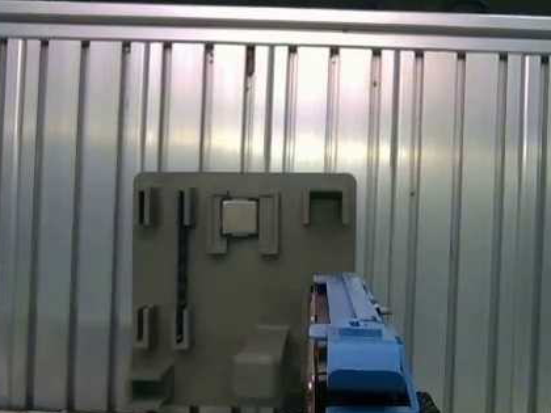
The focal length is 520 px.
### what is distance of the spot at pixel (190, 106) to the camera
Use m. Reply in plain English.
Measured from the camera, the spot at pixel (190, 106) is 0.505 metres away.

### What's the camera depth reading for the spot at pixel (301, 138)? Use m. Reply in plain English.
Along the camera's viewing axis, the spot at pixel (301, 138) is 0.493 metres out.

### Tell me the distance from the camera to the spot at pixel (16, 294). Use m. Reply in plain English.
From the viewpoint of this photo, the spot at pixel (16, 294) is 0.514 metres away.

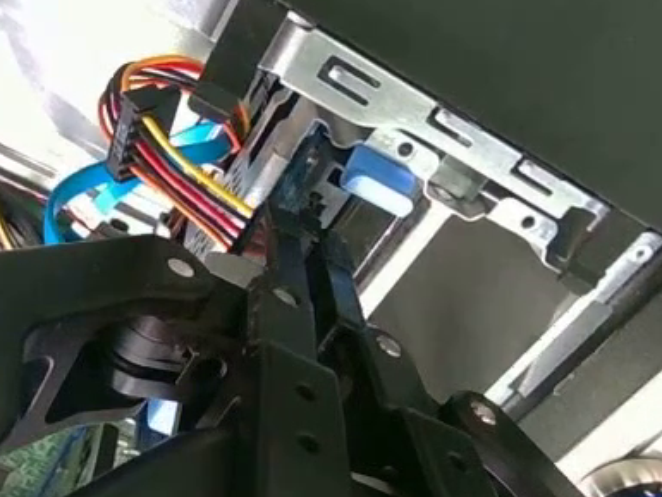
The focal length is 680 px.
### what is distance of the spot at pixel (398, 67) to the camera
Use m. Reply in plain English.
Measured from the camera, the spot at pixel (398, 67) is 0.131 metres away.

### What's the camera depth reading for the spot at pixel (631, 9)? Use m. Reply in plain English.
Along the camera's viewing axis, the spot at pixel (631, 9) is 0.130 metres out.

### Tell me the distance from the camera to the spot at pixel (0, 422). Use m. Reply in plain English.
From the viewpoint of this photo, the spot at pixel (0, 422) is 0.067 metres away.

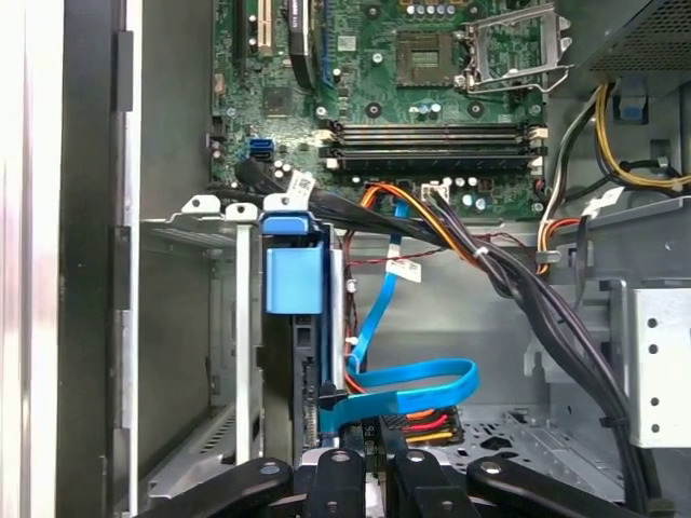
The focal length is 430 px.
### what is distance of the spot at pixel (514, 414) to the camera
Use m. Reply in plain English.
Measured from the camera, the spot at pixel (514, 414) is 0.315 metres away.

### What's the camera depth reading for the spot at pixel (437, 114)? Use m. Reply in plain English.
Along the camera's viewing axis, the spot at pixel (437, 114) is 0.313 metres out.

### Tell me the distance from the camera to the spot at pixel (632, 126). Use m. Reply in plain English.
From the viewpoint of this photo, the spot at pixel (632, 126) is 0.321 metres away.

